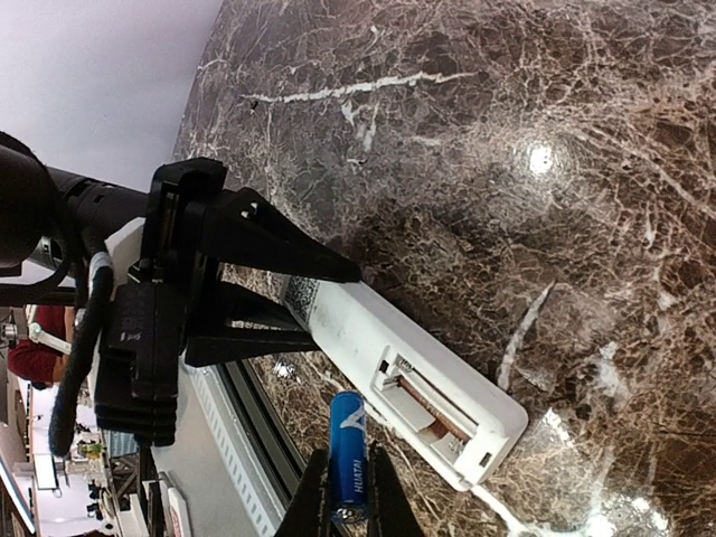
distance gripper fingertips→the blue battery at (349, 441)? 0.7 centimeters.
